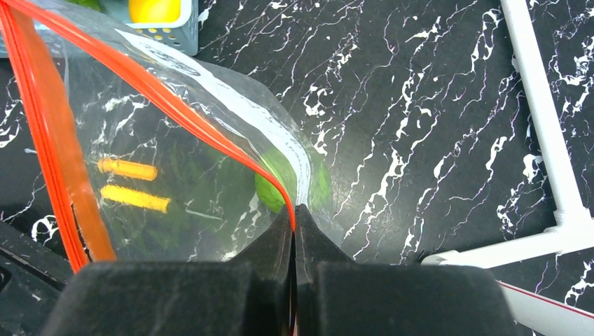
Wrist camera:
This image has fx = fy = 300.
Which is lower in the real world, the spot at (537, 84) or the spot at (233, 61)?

The spot at (233, 61)

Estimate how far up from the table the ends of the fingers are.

Approx. 23.3 cm

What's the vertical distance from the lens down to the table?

Approx. 38.4 cm

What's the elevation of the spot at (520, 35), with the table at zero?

Approx. 2.0 cm

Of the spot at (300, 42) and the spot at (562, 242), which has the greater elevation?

The spot at (562, 242)

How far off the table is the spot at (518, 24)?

Approx. 2.1 cm

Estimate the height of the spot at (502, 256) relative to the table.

Approx. 2.5 cm

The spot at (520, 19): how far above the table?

Approx. 2.3 cm

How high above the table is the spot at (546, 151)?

Approx. 1.6 cm

